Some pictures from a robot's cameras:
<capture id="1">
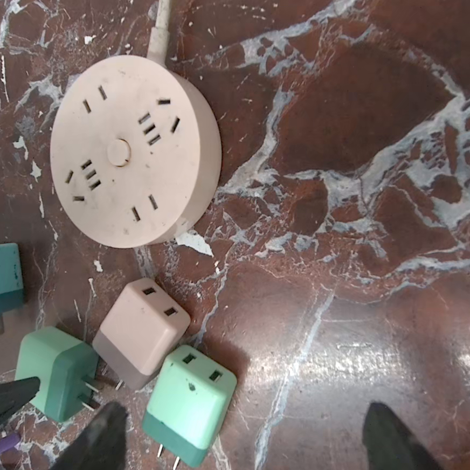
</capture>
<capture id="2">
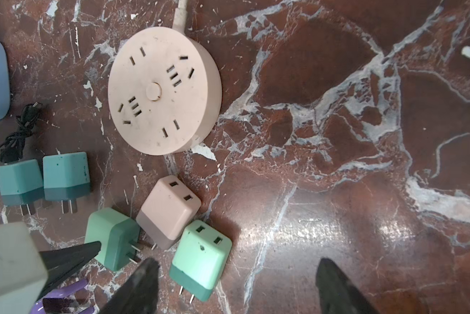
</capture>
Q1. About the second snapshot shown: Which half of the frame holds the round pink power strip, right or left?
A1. left

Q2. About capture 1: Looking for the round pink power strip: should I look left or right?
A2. left

